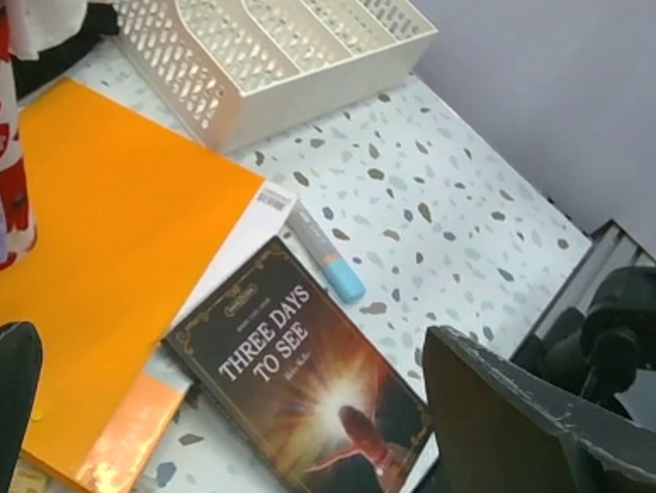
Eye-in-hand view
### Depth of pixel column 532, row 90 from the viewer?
In this image, the depth of pixel column 532, row 90 is roughly 865 mm.

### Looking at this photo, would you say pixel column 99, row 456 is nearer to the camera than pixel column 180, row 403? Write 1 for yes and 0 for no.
1

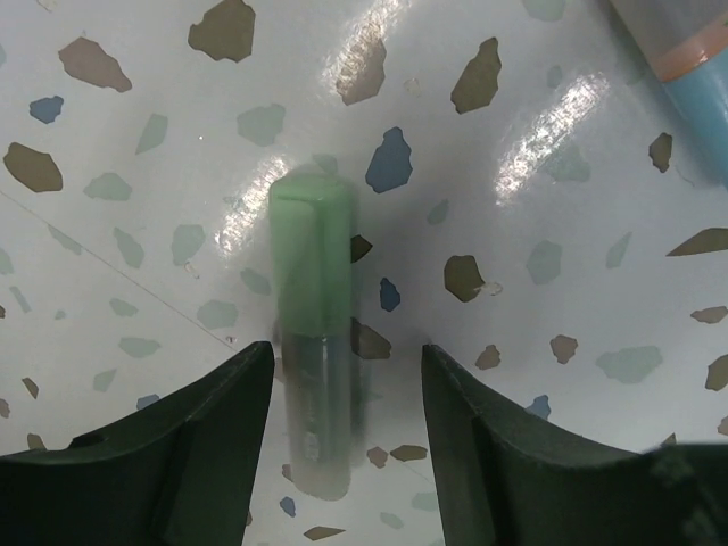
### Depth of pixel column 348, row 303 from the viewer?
In this image, the depth of pixel column 348, row 303 is roughly 140 mm.

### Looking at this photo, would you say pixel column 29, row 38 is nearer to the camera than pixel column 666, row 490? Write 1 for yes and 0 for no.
0

